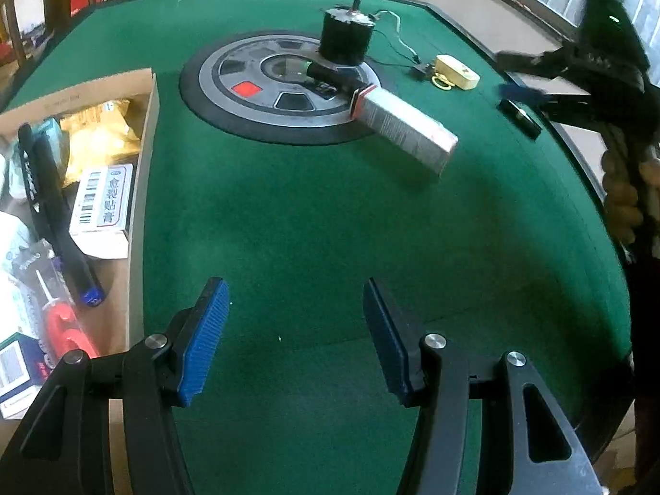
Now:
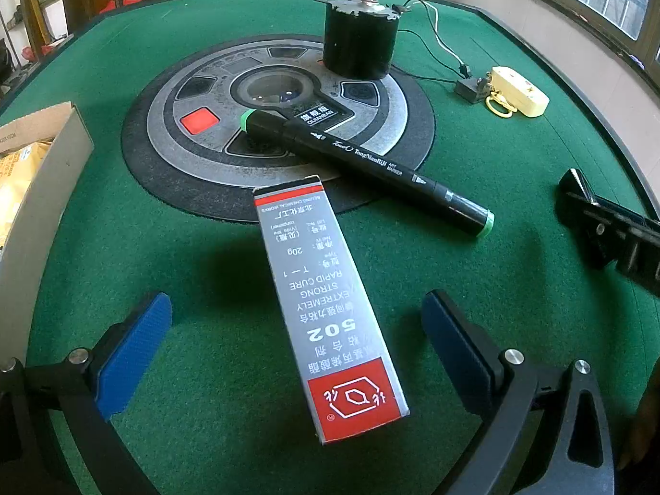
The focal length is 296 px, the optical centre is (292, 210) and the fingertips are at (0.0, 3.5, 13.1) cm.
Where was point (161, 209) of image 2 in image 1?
[241, 140]
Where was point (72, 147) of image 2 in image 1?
[156, 102]
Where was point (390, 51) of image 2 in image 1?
[367, 46]
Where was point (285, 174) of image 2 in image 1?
[318, 120]
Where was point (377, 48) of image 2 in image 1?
[359, 45]
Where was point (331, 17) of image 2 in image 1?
[329, 23]
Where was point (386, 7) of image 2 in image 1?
[365, 16]
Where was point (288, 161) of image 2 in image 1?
[317, 113]
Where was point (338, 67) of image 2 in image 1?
[331, 57]
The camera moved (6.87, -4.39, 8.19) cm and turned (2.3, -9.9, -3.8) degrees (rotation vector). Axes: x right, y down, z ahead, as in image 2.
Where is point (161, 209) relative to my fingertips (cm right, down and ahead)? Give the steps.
Match in image 1: (241, 140)
Lens distortion: small
With the camera's turn undone = (241, 140) rotated by (-2.3, 9.9, 3.8) degrees = (297, 152)
Shift in x = 297 - 161 = 136 px
Pixels from centre = 297 - 292 = 5 px
Depth = (focal length · move right - pixels from centre · move ahead) / shift = (296 · 6.87 - 5 · 8.19) / 136 = (2033.52 - 40.95) / 136 = 1992.57 / 136 = 14.7 cm
Right of the camera ≈ -7.0 cm
Down from the camera ≈ -0.1 cm
From the fingertips = (right, down, depth) - fingertips = (-7.0, -0.1, 14.7) - (0.0, 3.5, 13.1) = (-7.0, -3.6, 1.6) cm
Would closing now pinch that exact spot? no
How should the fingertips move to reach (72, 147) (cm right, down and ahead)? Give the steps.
Match in image 1: (156, 102)
Lens distortion: too large to triangulate
Depth ≈ 14.0 cm
Right of the camera ≈ -13.4 cm
Down from the camera ≈ -3.9 cm
From the fingertips = (right, down, depth) - fingertips = (-13.4, -3.9, 14.0) - (0.0, 3.5, 13.1) = (-13.4, -7.4, 0.9) cm
Would closing now pinch that exact spot? no
